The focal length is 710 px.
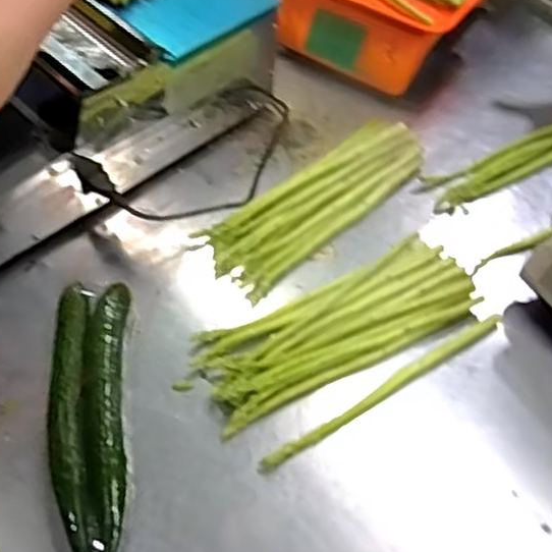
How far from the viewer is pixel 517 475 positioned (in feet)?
2.239

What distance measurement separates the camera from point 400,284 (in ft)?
2.582

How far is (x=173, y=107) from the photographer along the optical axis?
81.1 cm

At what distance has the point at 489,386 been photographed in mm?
735

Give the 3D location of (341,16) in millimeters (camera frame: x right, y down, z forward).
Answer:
(91, -358, 970)

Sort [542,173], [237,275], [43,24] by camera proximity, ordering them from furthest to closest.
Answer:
1. [542,173]
2. [237,275]
3. [43,24]

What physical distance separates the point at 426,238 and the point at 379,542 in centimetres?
36.4

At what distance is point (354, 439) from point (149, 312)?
25.8 cm

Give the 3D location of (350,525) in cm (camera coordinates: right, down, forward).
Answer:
(6.8, 22.4, 65.1)

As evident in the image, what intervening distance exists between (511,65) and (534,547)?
2.377ft

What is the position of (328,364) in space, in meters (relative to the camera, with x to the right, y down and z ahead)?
(0.053, 0.088, 0.723)

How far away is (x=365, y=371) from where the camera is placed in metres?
0.736

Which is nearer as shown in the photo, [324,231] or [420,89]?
[324,231]

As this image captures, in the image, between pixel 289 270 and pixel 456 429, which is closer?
pixel 456 429

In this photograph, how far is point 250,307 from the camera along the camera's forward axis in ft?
2.563

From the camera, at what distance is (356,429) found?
2.292 ft

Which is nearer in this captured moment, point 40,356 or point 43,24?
point 43,24

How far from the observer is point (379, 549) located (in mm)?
642

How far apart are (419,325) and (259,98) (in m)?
0.386

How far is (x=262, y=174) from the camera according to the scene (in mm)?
895

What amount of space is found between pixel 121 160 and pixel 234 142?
171 millimetres

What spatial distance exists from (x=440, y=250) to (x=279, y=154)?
0.242 m

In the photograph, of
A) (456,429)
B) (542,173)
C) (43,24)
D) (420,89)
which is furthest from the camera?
(420,89)
